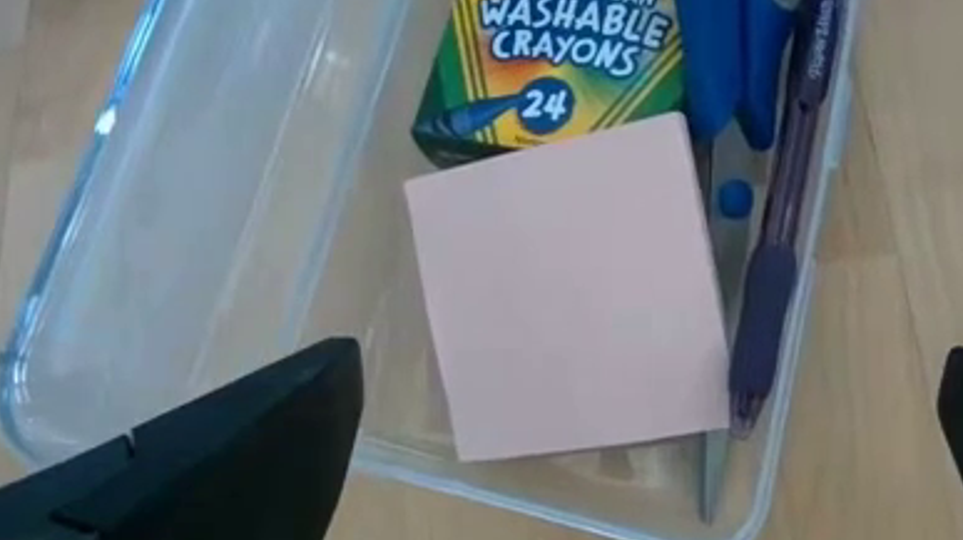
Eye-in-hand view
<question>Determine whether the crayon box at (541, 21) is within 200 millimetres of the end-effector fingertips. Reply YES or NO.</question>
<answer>YES</answer>
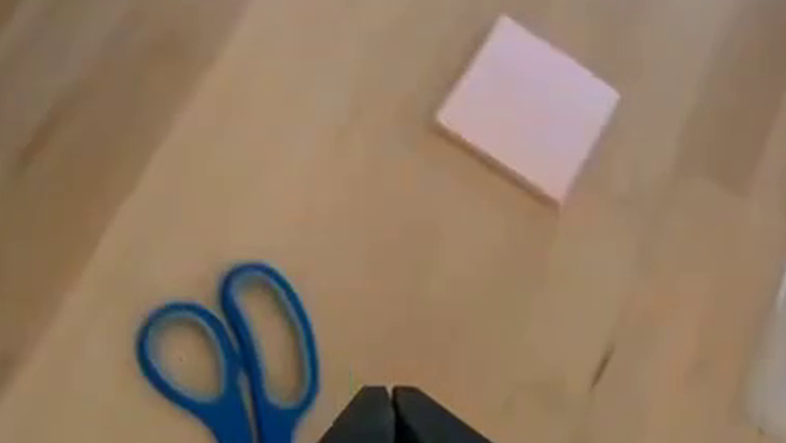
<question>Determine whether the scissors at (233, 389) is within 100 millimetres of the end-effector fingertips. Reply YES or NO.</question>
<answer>NO</answer>
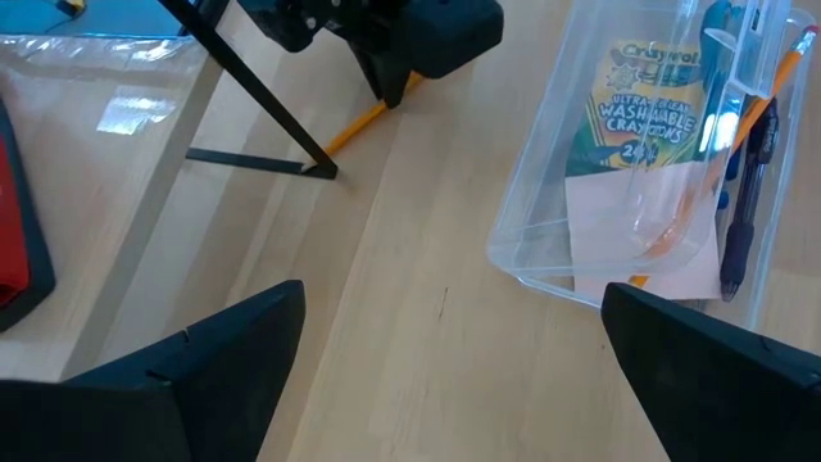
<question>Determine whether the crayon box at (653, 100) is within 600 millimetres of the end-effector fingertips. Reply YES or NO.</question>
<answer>YES</answer>
